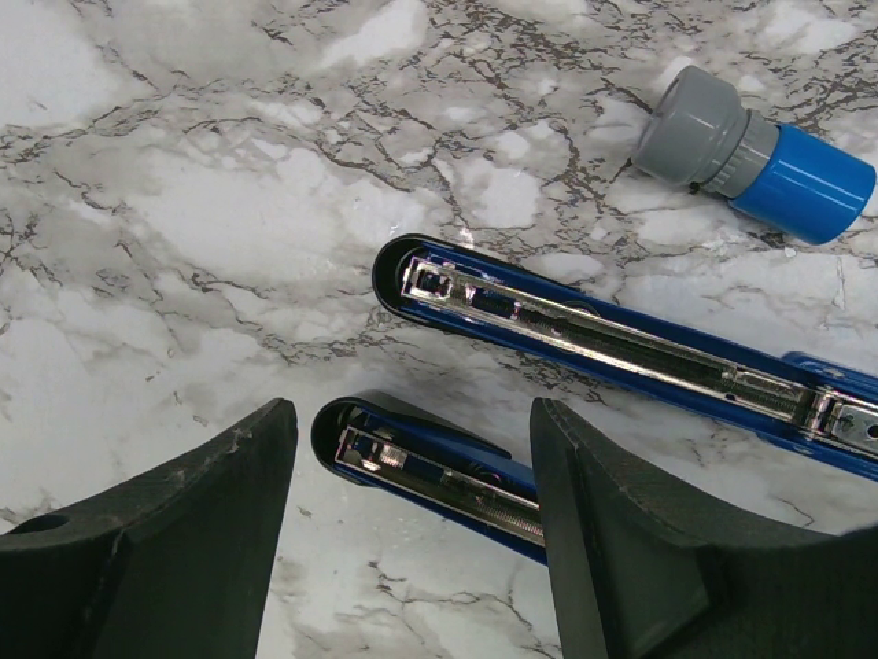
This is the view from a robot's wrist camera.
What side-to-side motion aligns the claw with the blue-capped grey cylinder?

right 3.3 inches

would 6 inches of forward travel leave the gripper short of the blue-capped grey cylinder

no

